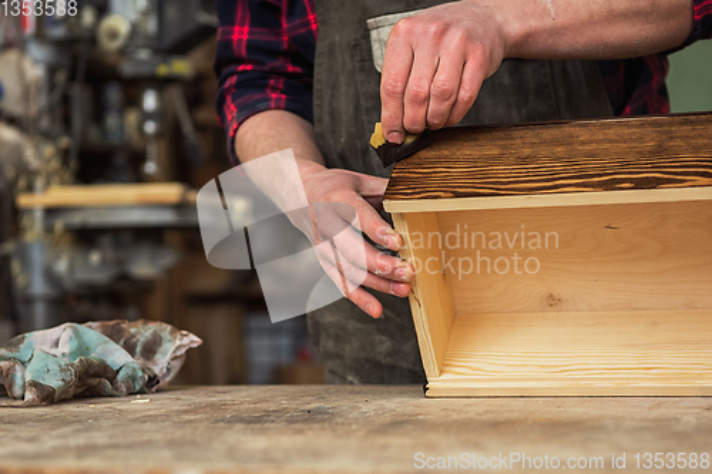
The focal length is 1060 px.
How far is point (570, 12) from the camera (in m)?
1.08
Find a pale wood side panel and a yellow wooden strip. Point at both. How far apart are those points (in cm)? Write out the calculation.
Pale wood side panel: pixel (427, 292), depth: about 108.8 cm
Yellow wooden strip: pixel (106, 195), depth: about 237.7 cm
Offset across the image: about 64.9 cm
Depth offset = 237.7 - 108.8 = 128.9 cm
Distance = sqrt(offset across the image^2 + depth offset^2) = sqrt(64.9^2 + 128.9^2) = 144.3 cm
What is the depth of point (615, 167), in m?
1.01
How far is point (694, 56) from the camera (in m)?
2.15
